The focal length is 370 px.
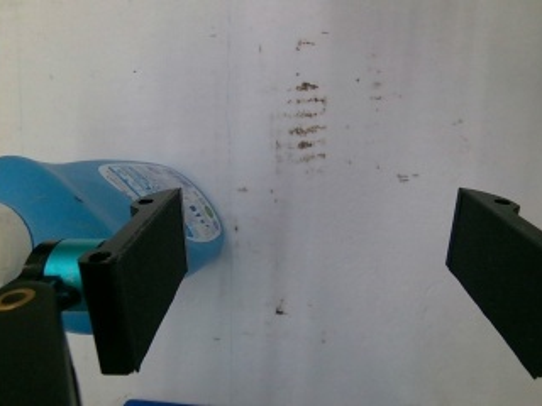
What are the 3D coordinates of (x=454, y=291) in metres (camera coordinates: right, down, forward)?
(0.145, 0.070, 0.282)

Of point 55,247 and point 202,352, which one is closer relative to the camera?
point 55,247

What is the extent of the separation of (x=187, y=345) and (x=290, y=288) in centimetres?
10.1

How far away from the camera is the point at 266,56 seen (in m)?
0.291

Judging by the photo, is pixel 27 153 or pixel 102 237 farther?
pixel 27 153

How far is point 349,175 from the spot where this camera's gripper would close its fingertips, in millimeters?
183

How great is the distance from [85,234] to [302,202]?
17.8 centimetres

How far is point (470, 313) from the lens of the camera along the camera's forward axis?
28.1 centimetres

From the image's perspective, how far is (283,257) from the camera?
0.973ft

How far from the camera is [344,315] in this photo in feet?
0.961

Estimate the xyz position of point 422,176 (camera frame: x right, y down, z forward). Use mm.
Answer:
(118, -20, 280)

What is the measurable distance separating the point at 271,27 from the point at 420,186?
0.171 m

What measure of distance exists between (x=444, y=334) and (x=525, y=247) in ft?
0.801

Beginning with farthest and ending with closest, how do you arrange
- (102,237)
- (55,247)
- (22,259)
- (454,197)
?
(454,197)
(102,237)
(22,259)
(55,247)

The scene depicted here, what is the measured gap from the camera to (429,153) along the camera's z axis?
0.279 metres

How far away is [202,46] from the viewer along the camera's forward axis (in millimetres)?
297

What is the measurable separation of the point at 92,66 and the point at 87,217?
21.6cm

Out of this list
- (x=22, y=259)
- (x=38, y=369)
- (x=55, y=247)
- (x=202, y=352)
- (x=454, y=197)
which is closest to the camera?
(x=38, y=369)

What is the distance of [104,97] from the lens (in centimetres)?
30.9

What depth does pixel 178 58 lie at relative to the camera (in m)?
0.300

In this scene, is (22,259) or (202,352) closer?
(22,259)

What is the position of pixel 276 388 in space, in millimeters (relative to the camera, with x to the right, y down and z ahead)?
(5, 154, 303)

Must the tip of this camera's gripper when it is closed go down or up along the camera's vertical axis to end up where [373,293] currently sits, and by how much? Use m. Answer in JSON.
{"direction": "down", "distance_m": 0.065}

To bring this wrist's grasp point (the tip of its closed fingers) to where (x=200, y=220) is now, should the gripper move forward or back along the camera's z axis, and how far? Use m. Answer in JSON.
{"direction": "forward", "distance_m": 0.150}

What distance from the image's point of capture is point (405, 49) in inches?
10.93

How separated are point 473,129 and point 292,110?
0.140 metres

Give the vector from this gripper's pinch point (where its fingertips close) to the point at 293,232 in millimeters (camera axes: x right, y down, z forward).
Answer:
(4, 16, 182)
